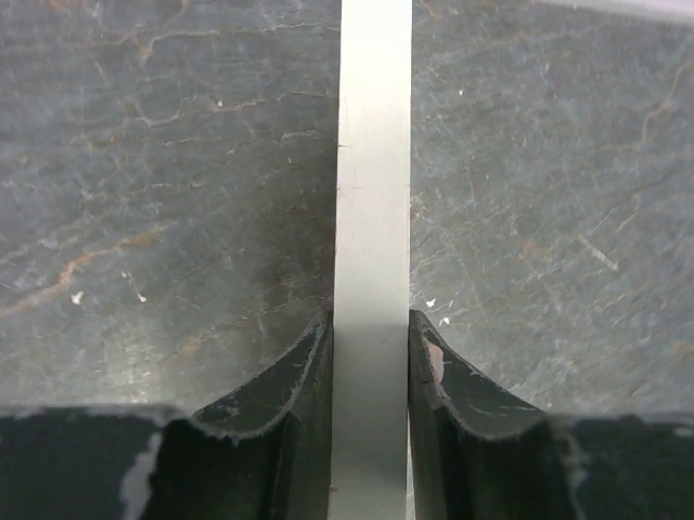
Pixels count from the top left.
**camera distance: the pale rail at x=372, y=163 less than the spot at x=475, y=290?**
yes

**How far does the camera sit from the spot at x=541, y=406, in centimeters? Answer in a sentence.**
Measured from the camera, the spot at x=541, y=406 is 50.1 centimeters away.

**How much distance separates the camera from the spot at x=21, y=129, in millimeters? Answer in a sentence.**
In this image, the depth of the spot at x=21, y=129 is roughly 387 millimeters.

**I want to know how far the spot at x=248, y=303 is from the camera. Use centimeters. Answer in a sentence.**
The spot at x=248, y=303 sits 42.4 centimeters from the camera.

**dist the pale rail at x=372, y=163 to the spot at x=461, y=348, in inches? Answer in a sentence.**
The segment joining the pale rail at x=372, y=163 and the spot at x=461, y=348 has a length of 15.0 inches.

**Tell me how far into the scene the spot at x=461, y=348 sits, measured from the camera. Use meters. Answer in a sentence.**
The z-distance from the camera to the spot at x=461, y=348 is 0.479 meters.

